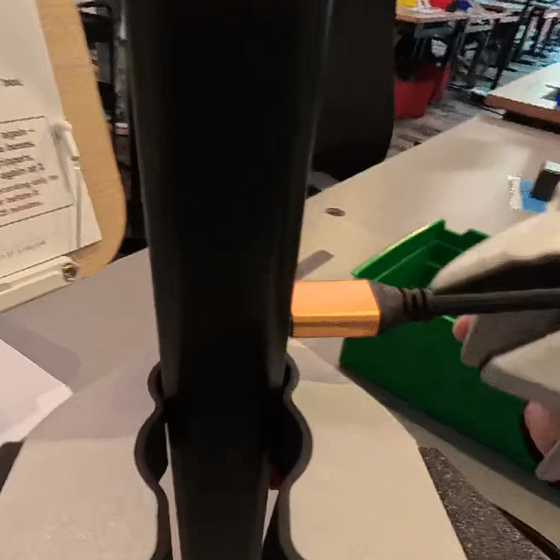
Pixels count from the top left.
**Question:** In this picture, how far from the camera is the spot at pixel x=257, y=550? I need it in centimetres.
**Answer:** The depth is 12.1 cm.

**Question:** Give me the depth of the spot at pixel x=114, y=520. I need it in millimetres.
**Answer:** About 70 mm.

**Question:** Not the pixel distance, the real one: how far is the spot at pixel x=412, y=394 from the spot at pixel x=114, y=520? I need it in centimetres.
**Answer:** Straight line: 44.2 cm.

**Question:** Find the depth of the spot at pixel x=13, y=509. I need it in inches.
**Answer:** Looks like 2.7 in.

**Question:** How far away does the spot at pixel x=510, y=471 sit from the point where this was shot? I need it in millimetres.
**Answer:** Approximately 437 mm.

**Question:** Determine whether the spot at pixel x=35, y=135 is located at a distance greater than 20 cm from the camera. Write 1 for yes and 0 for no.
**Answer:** 1

